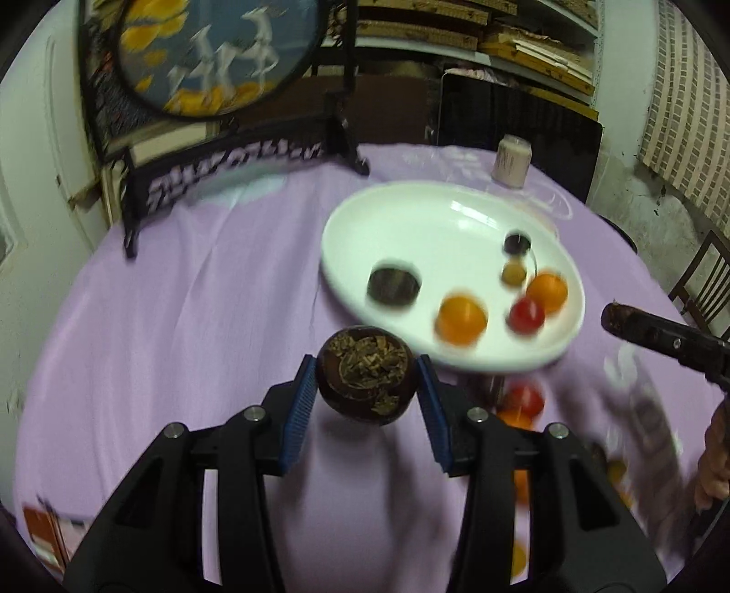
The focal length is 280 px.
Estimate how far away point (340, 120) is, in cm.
39.3
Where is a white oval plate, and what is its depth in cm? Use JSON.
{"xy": [411, 215], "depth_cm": 31.4}
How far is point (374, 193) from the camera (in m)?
0.30
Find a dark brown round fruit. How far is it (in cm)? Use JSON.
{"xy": [367, 375], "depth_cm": 10.3}
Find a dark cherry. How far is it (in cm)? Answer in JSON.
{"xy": [517, 242], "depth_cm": 26.6}
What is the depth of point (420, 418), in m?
0.16
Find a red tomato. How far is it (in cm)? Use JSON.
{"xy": [527, 316], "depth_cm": 18.7}
